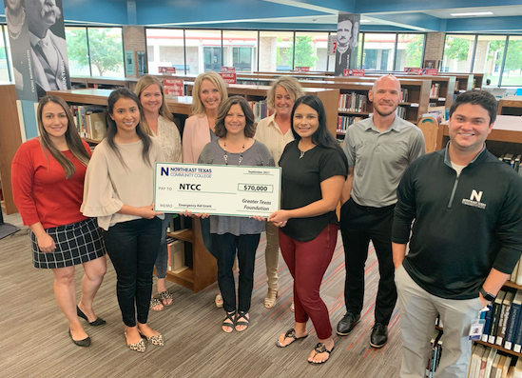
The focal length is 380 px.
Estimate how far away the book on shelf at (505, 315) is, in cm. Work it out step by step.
Endpoints: (510, 291), (498, 345)
True span: about 27.0 cm
Span in pixels = sqrt((510 - 498)^2 + (345 - 291)^2) = 55 px
Depth = focal length * true span / span in pixels = 380 * 27.0 / 55 = 186.5 cm
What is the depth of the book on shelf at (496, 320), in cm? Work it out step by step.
Endpoints: (501, 290), (490, 342)
True span: about 26.7 cm
Span in pixels = sqrt((501 - 490)^2 + (342 - 290)^2) = 53 px
Depth = focal length * true span / span in pixels = 380 * 26.7 / 53 = 191.4 cm
